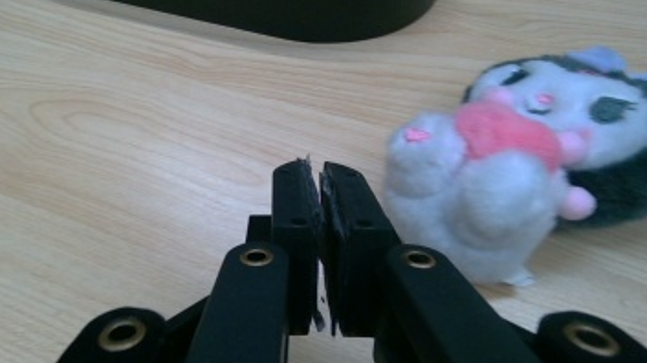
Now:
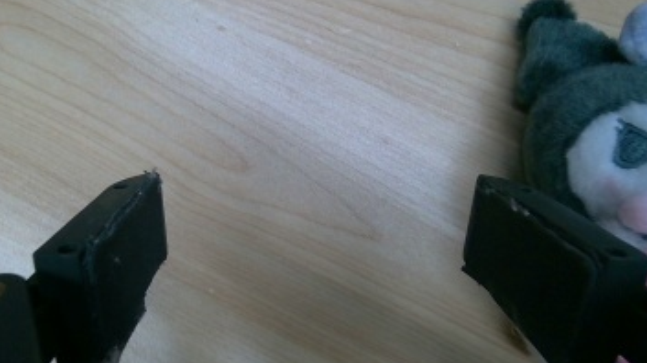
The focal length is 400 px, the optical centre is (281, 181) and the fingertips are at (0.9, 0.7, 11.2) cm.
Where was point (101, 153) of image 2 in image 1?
[145, 184]
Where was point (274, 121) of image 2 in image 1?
[280, 150]
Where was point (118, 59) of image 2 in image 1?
[159, 125]
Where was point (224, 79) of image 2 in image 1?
[240, 128]
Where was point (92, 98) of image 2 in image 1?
[140, 150]
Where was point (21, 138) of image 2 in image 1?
[84, 181]
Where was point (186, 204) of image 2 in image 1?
[217, 213]
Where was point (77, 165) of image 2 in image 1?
[126, 194]
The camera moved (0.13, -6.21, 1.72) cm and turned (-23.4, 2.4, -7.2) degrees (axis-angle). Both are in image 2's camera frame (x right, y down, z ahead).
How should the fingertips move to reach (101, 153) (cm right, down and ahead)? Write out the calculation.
Same point in image 1: (145, 184)
Lens distortion: small
With the camera's turn undone = (145, 184) rotated by (23.4, -2.4, 7.2) degrees = (124, -11)
Shift in y = -11 - 153 = -164 px
Pixels from centre = -11 - 181 = -192 px
Depth = (focal length × move down - pixels from centre × move ahead) / shift = (400 × (-6.21) - (-192) × 1.72) / (-164) = (-2484 - (-330.24)) / (-164) = -2153.76 / (-164) = 13.1 cm
Right of the camera = (x - centre x) × depth / focal length = (101 - 281) × 13.1 / 400 = -5.9 cm
Down from the camera = (y - centre y) × depth / focal length = (153 - 181) × 13.1 / 400 = -0.9 cm
From the fingertips = (right, down, depth) - fingertips = (-5.9, -0.9, 13.1) - (0.9, 0.7, 11.2) = (-6.8, -1.6, 1.9) cm
Between the fingers? no
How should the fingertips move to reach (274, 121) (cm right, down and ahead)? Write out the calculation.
Same point in image 1: (280, 150)
Lens distortion: small
With the camera's turn undone = (280, 150) rotated by (23.4, -2.4, 7.2) degrees = (278, -31)
Shift in y = -31 - 121 = -152 px
Pixels from centre = -31 - 181 = -212 px
Depth = (focal length × move down - pixels from centre × move ahead) / shift = (400 × (-6.21) - (-212) × 1.72) / (-152) = (-2484 - (-364.64)) / (-152) = -2119.36 / (-152) = 13.9 cm
Right of the camera = (x - centre x) × depth / focal length = (274 - 281) × 13.9 / 400 = -0.2 cm
Down from the camera = (y - centre y) × depth / focal length = (121 - 181) × 13.9 / 400 = -2.1 cm
From the fingertips = (right, down, depth) - fingertips = (-0.2, -2.1, 13.9) - (0.9, 0.7, 11.2) = (-1.1, -2.8, 2.7) cm
Between the fingers? no
